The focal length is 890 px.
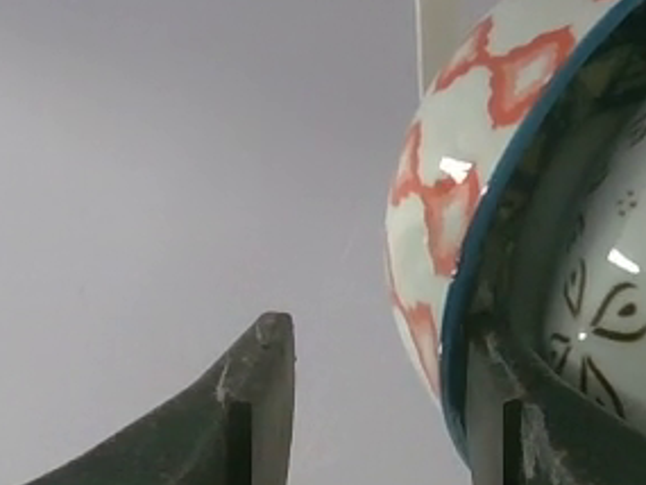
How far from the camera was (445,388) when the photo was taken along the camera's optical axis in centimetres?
13.7

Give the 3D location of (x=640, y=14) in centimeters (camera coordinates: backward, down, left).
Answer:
(-12.9, -3.4, -4.7)

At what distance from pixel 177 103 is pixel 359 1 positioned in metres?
0.12

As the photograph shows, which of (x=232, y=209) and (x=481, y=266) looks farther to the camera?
(x=232, y=209)

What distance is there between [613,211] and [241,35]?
430 mm

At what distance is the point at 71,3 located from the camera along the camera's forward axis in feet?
1.77

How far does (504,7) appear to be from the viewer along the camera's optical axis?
0.481ft

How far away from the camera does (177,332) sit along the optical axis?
0.55 metres

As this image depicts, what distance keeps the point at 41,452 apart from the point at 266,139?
248 millimetres

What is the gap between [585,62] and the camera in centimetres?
12.6

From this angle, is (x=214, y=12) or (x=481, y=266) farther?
(x=214, y=12)

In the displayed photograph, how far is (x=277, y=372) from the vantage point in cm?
12.0

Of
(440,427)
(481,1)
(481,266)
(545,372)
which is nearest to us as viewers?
(545,372)

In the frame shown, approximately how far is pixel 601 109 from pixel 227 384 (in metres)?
0.07

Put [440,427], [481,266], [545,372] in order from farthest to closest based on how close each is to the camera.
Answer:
[440,427] → [481,266] → [545,372]

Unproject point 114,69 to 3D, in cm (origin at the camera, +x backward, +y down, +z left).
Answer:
(-53.9, -10.3, 12.4)

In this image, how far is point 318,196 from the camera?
526 millimetres

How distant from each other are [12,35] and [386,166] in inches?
9.45

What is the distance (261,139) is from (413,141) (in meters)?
0.38

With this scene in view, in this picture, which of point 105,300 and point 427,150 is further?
point 105,300

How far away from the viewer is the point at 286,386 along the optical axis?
0.13m

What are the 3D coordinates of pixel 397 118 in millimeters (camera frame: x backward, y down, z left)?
(-511, -71, -44)

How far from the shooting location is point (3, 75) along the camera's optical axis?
552mm
